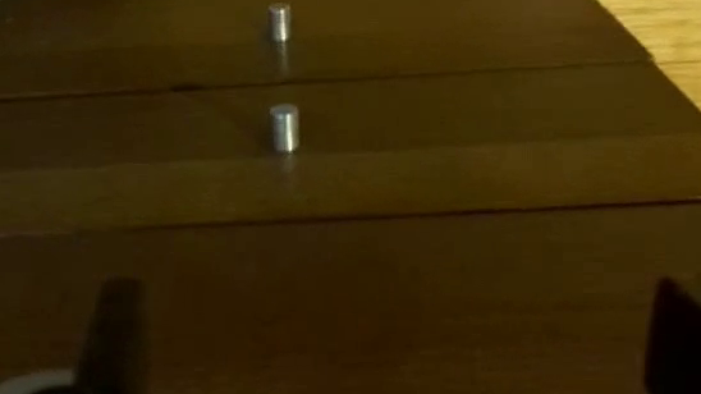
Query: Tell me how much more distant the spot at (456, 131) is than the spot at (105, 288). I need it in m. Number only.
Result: 0.241
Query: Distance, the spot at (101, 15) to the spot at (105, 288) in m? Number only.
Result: 0.415
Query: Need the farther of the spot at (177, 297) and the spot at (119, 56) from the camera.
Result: spot at (119, 56)
